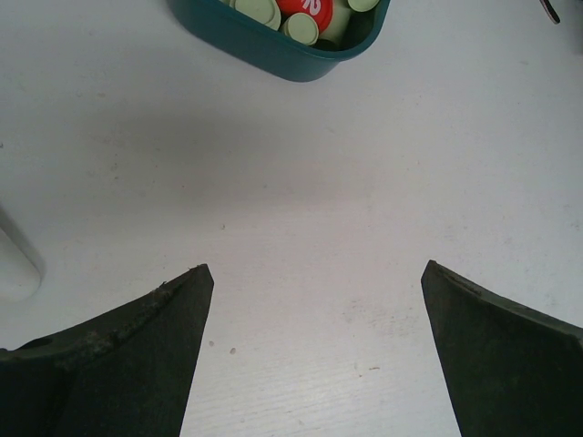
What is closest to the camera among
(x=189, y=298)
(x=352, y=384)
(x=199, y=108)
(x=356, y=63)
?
(x=189, y=298)

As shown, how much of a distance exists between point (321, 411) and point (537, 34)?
0.45 meters

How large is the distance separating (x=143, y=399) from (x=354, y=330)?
232mm

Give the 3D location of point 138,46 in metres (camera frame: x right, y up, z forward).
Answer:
(-0.112, 0.125, 0.255)

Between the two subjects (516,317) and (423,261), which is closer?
(516,317)

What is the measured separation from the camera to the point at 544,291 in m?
0.37

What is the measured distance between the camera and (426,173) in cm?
32.9

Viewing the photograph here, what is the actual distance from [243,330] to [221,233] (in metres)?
0.07

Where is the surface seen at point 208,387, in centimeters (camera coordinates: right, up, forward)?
(-6.0, -11.9, 25.3)

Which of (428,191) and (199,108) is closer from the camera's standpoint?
(199,108)

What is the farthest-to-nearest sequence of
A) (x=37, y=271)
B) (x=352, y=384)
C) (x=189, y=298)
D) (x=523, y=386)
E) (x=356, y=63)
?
(x=356, y=63)
(x=352, y=384)
(x=37, y=271)
(x=189, y=298)
(x=523, y=386)

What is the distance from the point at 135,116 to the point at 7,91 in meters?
0.08

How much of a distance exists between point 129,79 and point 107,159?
60mm

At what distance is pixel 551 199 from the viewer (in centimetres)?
38.1

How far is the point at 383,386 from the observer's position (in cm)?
29.8

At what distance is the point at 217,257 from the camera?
0.858ft

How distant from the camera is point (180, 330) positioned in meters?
0.11

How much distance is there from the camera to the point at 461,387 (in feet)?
0.34

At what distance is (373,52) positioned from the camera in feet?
1.05

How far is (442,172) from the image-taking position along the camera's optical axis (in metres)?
0.34

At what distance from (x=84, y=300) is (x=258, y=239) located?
0.12 meters

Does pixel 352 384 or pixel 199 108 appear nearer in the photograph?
pixel 199 108

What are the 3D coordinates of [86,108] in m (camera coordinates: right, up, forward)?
(-0.141, 0.076, 0.241)
